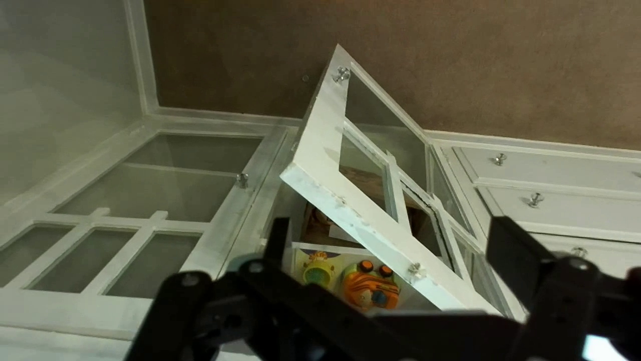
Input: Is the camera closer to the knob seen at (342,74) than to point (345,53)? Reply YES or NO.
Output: YES
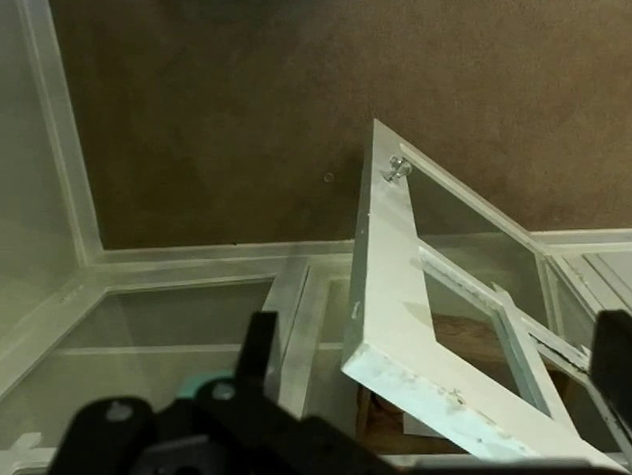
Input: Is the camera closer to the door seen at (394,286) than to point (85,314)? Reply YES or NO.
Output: YES
